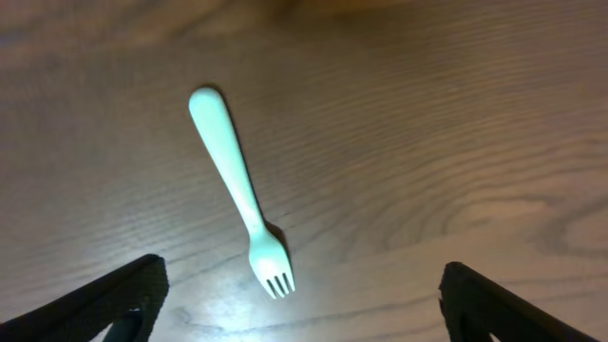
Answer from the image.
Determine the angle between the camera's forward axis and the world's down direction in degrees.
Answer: 14
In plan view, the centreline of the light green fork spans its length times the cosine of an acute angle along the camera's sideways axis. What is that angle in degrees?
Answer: 71
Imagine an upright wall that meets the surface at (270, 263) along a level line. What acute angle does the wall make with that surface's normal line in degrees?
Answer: 3
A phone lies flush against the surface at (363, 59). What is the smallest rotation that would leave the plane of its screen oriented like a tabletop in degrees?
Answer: 0
